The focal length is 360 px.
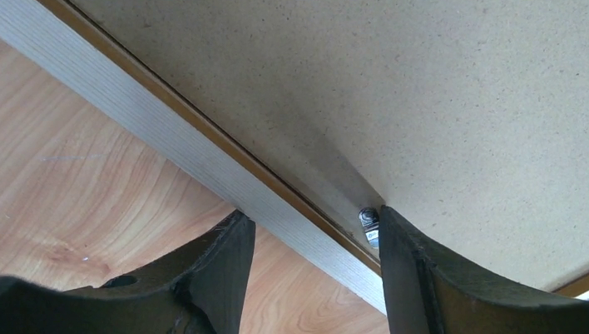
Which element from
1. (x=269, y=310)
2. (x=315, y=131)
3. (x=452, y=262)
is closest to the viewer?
(x=452, y=262)

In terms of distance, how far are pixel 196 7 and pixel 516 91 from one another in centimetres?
11.1

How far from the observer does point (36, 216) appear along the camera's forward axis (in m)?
0.151

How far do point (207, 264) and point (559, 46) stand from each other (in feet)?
0.431

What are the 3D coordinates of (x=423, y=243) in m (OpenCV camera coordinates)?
(0.036, 0.022, 0.099)

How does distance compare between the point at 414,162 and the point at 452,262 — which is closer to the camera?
the point at 452,262

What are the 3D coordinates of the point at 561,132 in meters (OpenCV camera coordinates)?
(0.107, -0.014, 0.136)

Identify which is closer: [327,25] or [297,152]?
[327,25]

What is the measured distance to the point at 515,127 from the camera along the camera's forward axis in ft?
0.435

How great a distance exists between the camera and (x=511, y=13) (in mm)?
108

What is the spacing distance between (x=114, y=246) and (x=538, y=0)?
0.613 ft

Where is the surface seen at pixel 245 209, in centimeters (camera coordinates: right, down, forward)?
(-1.8, 1.6, 13.3)

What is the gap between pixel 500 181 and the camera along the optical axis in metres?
0.147

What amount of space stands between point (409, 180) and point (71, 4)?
126mm

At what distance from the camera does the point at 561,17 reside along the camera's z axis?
110 millimetres

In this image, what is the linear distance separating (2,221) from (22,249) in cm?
1.6

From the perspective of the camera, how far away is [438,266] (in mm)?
84

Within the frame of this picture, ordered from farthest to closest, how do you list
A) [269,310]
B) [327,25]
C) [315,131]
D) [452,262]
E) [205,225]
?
1. [269,310]
2. [205,225]
3. [315,131]
4. [327,25]
5. [452,262]

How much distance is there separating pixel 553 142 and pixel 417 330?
4.04 inches

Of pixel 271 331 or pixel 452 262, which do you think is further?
pixel 271 331

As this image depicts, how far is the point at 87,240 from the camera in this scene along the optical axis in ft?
0.524

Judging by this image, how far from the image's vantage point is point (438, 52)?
11.4 cm

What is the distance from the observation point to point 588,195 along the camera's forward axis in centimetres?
15.7
